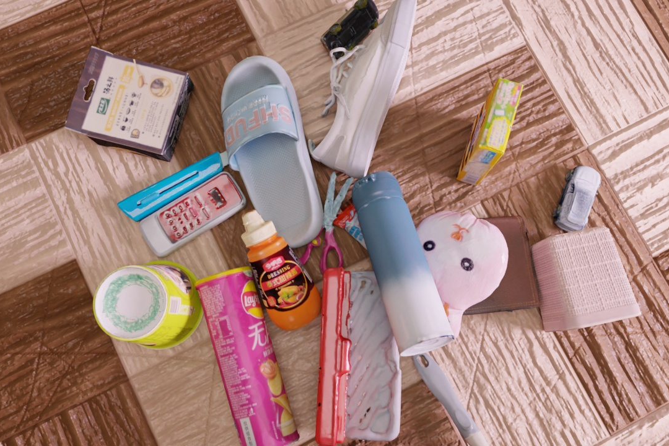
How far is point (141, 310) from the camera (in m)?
0.600
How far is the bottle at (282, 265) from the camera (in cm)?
67.9
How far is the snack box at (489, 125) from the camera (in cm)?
69.1
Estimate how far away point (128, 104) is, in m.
0.704
